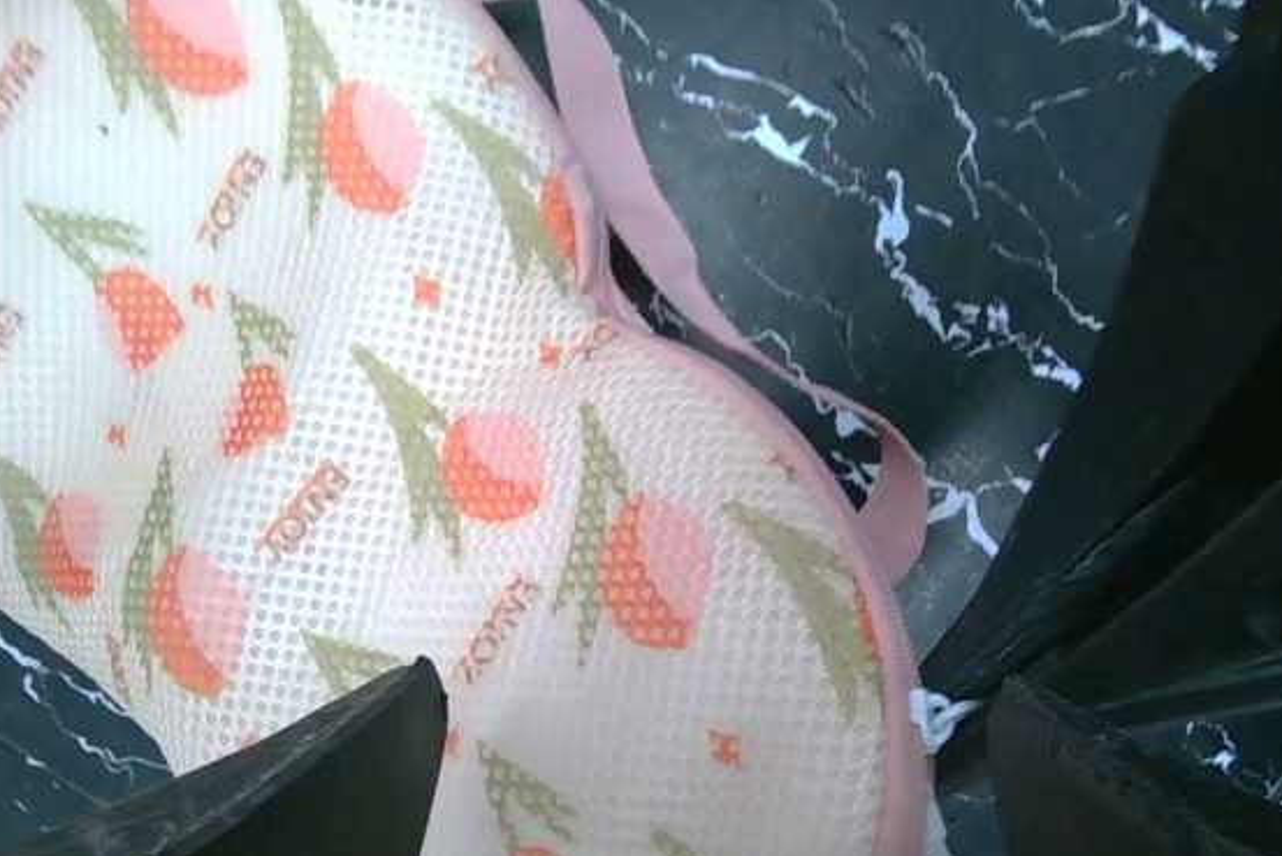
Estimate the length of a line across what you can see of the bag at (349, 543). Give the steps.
Actual size ~ 17.1 cm
Opposite edges: (128, 708), (700, 285)
Apparent size = sqrt((700 - 128)**2 + (708 - 285)**2) = 711 px
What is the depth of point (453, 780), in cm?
17.8
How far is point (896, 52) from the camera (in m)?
0.277
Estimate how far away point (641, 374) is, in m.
0.192
